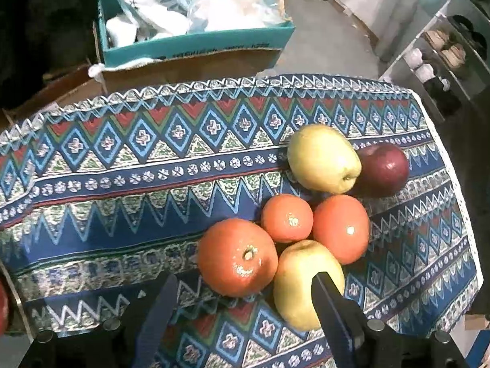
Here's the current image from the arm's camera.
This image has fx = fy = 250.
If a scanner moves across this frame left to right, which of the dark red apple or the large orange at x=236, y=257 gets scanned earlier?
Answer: The large orange
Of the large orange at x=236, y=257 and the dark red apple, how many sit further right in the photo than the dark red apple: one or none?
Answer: None
